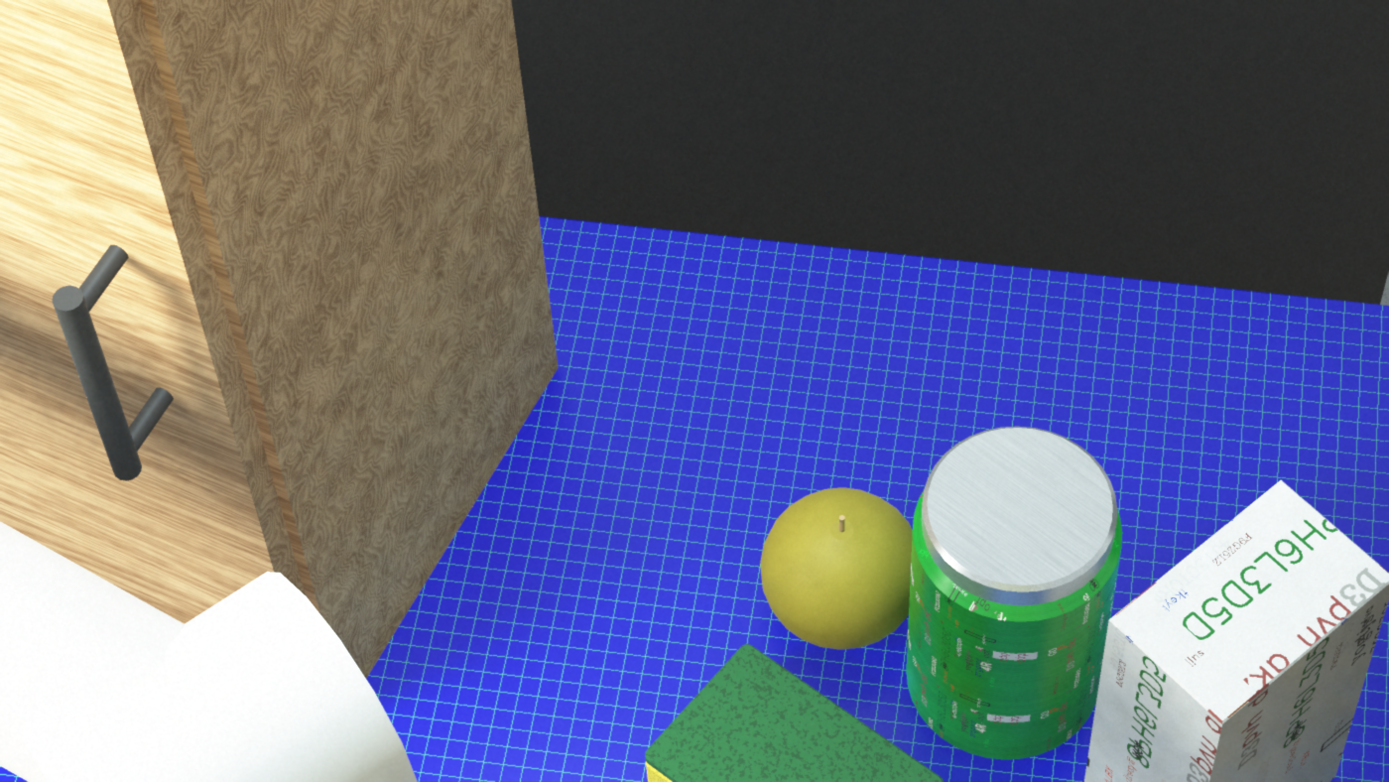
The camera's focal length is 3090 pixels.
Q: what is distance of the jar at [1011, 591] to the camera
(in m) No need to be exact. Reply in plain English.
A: Looks like 1.2 metres.
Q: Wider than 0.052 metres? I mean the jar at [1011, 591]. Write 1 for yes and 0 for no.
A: 1
